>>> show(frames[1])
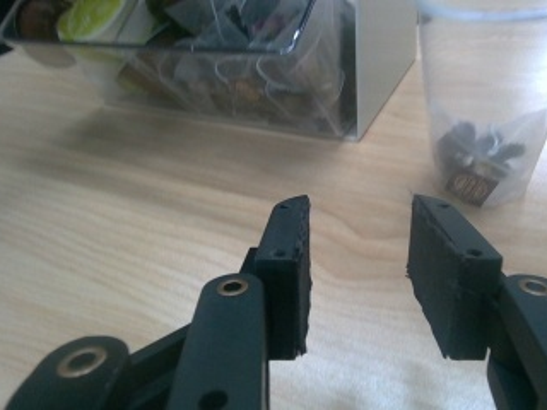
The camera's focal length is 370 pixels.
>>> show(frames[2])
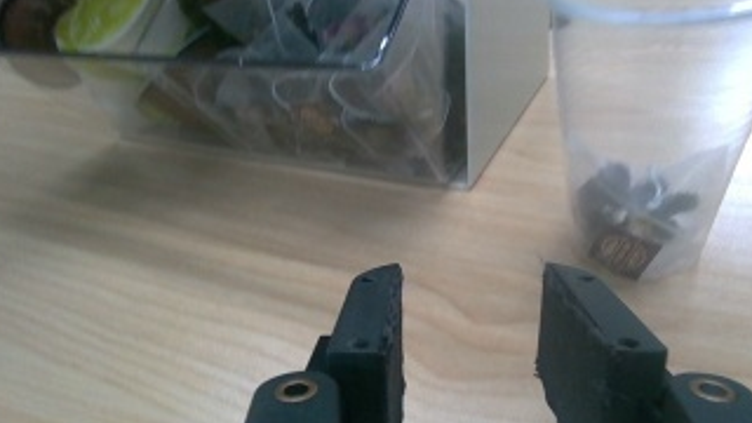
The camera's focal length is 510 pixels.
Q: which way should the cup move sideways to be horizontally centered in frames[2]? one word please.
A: Left
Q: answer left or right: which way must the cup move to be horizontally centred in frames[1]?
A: Left
